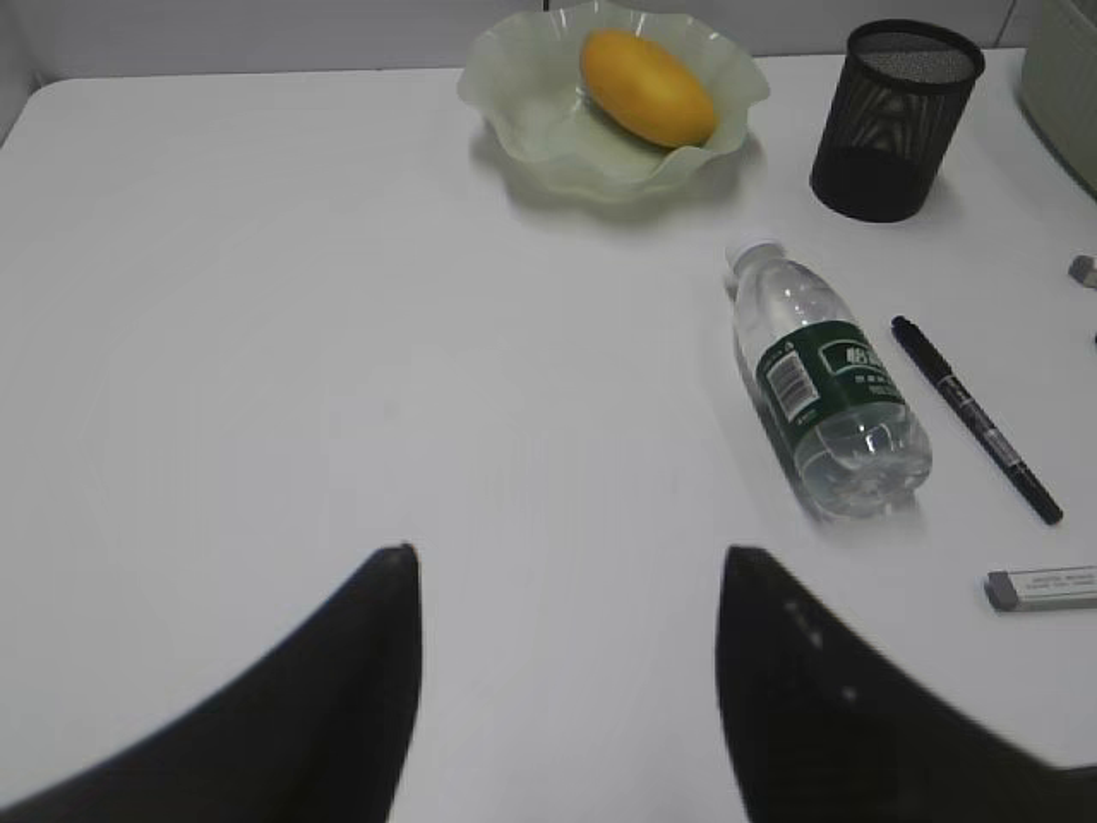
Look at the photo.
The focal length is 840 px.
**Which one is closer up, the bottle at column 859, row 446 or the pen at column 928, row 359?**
bottle

